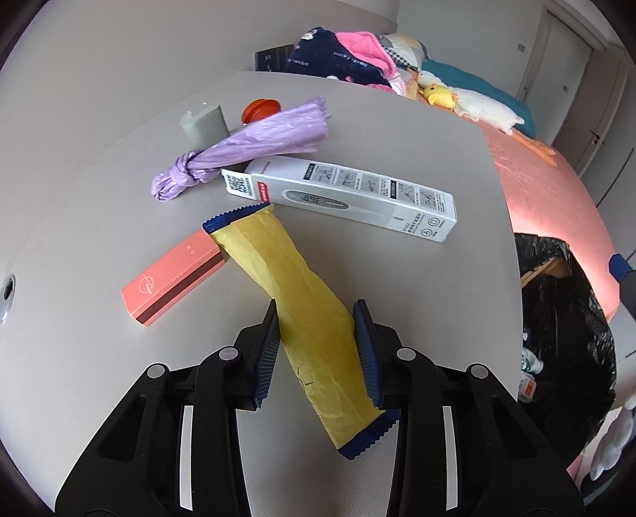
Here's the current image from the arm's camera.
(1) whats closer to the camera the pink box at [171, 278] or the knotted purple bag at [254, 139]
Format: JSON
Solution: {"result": "pink box"}
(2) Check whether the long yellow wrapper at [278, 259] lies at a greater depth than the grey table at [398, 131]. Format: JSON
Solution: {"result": false}
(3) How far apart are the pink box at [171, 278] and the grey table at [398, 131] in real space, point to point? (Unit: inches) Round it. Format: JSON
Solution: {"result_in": 11}
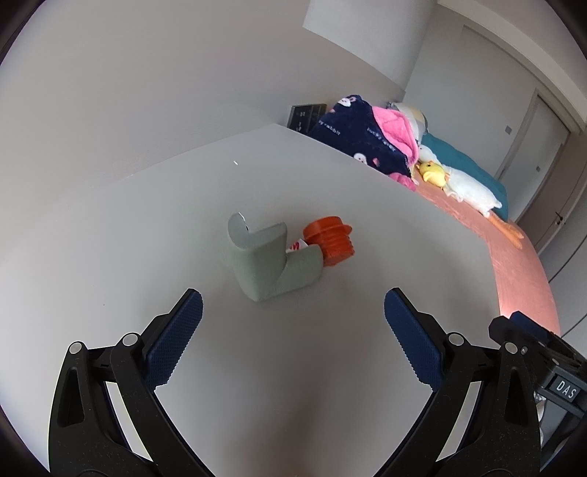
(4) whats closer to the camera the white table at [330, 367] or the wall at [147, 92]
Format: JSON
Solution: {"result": "white table"}
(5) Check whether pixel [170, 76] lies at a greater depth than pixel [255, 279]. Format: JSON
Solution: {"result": true}
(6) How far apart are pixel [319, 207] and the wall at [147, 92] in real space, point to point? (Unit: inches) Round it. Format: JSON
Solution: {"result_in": 9}
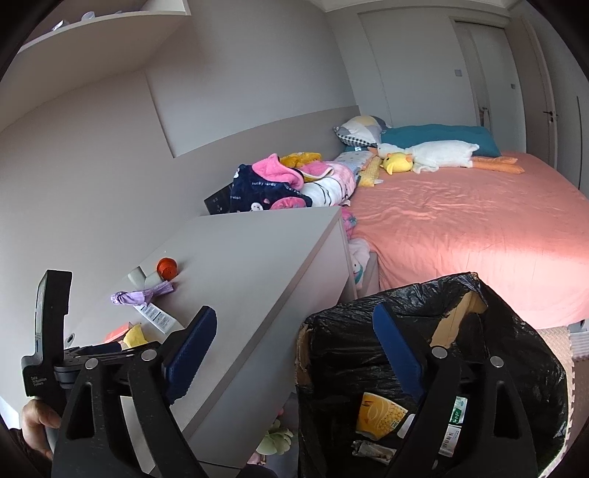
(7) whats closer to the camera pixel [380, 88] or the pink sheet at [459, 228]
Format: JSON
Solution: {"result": "pink sheet at [459, 228]"}
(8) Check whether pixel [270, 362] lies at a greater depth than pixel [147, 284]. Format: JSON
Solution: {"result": false}
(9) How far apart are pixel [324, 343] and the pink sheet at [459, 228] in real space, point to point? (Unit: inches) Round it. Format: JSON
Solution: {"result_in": 28}
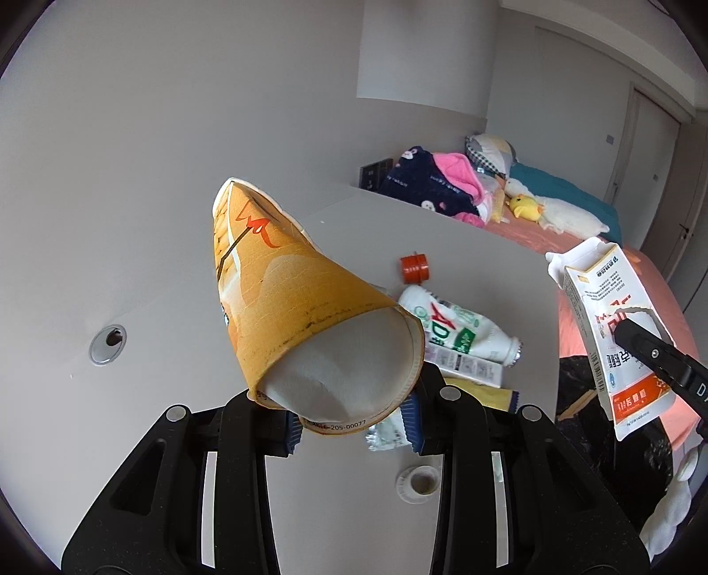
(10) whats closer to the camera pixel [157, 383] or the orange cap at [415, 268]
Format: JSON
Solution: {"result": "pixel [157, 383]"}
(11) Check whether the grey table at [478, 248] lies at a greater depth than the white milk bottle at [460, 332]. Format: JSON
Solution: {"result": true}
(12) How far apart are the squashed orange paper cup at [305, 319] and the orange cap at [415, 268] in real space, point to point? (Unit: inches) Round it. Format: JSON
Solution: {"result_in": 11}
